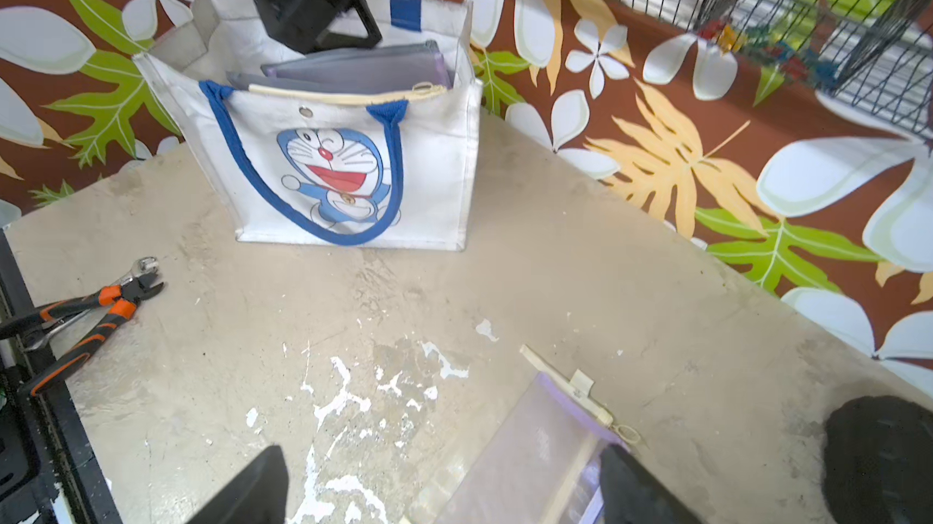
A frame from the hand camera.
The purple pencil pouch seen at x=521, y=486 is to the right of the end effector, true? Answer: yep
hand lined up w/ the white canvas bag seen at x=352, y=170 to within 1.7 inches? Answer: nope
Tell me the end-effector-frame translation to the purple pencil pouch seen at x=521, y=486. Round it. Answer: right 3 inches, down 10 inches, forward 7 inches
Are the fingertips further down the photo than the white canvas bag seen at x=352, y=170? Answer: yep
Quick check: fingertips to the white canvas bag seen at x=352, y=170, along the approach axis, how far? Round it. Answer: about 13 inches
